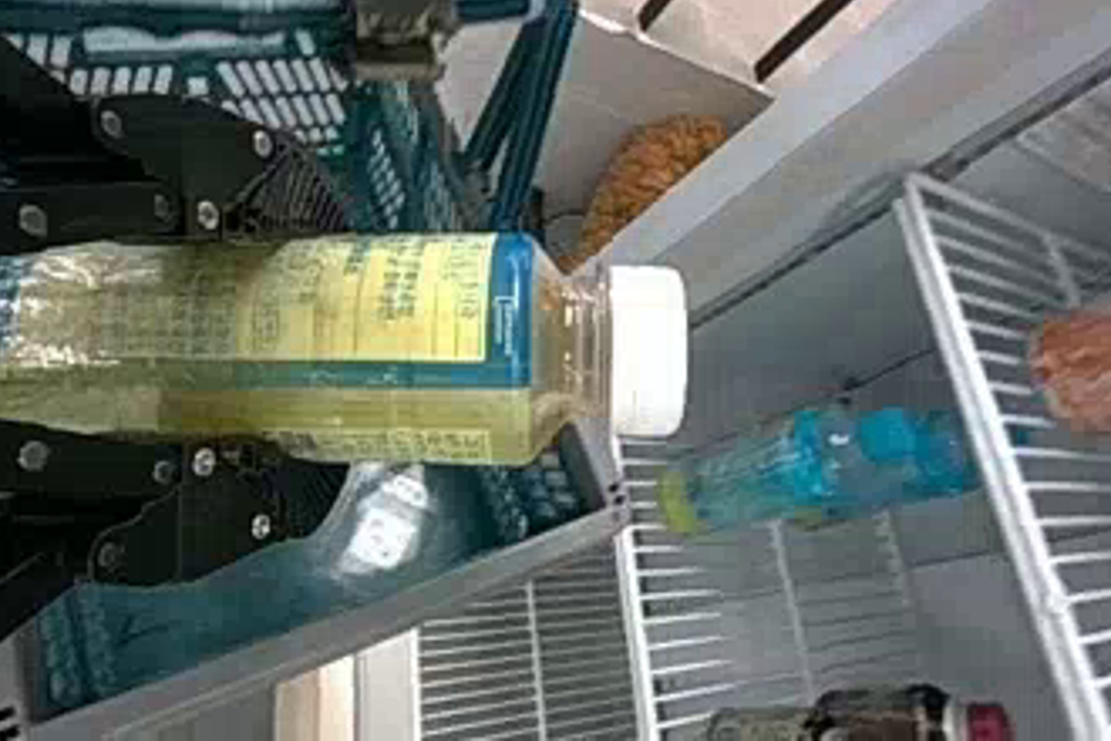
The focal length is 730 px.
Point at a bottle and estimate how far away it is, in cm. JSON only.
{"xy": [351, 345], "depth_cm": 15.1}
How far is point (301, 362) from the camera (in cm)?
15.2
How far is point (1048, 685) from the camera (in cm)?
59.5
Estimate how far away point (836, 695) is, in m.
0.561
